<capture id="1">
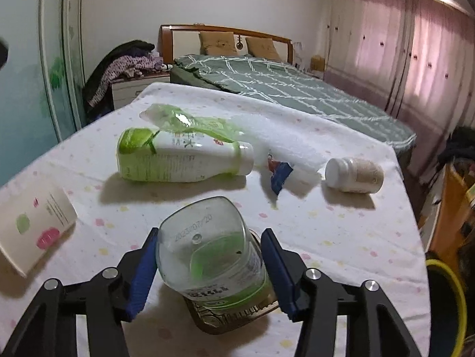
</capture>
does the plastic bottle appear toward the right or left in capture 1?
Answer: left
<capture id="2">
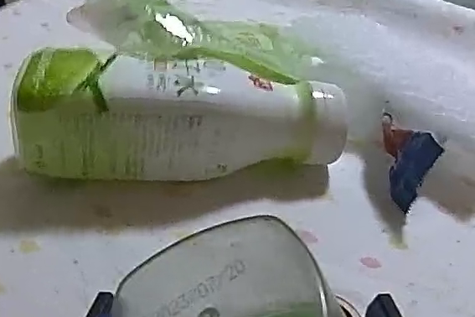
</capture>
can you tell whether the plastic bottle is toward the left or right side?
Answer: left
